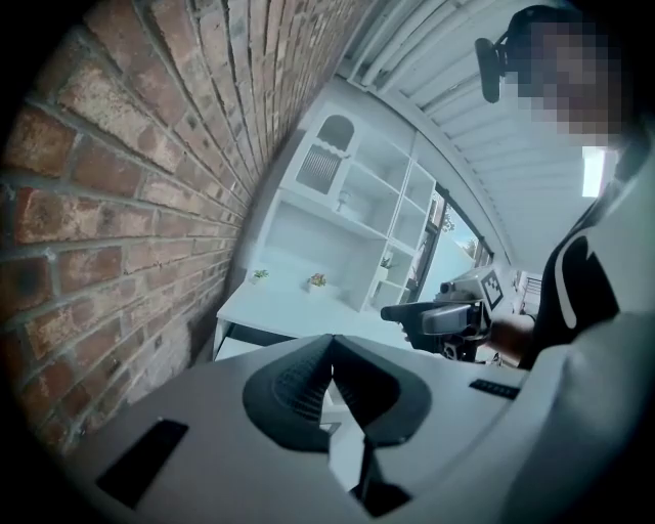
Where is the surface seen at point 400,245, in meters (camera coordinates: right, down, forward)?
(0.473, -0.112, 0.968)

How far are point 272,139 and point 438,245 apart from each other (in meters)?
2.358

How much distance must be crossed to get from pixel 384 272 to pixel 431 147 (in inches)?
67.46

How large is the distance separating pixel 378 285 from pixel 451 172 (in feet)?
6.119

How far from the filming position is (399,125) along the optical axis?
4.059 feet

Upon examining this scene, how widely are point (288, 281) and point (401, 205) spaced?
0.994 meters

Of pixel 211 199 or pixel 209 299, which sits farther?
pixel 209 299

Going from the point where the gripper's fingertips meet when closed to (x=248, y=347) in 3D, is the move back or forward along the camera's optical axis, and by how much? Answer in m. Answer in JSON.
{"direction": "forward", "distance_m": 0.353}

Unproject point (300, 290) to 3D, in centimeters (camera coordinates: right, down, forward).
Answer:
(-19.0, 18.6, 99.7)

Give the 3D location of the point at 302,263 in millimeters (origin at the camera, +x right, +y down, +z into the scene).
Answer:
(-191, 11, 1090)

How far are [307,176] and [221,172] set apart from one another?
1.548ft

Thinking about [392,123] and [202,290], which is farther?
[392,123]

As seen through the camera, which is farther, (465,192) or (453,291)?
(465,192)

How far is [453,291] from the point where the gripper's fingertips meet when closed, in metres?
0.230

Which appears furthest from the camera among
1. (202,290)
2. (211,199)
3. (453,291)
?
(202,290)

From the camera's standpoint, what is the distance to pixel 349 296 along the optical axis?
3.680ft

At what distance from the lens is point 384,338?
691 millimetres

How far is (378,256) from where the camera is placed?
0.972 meters

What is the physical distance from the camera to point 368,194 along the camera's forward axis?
110.0 cm

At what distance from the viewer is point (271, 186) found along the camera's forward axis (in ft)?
3.149

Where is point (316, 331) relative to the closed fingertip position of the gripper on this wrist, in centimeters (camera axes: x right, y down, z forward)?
(-5.5, 20.6, 43.9)

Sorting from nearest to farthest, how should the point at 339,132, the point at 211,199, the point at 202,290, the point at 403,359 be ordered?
the point at 403,359, the point at 211,199, the point at 202,290, the point at 339,132

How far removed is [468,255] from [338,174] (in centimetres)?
310.5

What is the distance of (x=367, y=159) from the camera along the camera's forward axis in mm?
1084

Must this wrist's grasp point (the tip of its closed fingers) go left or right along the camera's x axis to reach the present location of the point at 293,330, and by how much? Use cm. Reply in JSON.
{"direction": "left", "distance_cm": 12.9}

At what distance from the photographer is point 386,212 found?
1011 millimetres

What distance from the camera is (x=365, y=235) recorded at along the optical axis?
3.584 ft
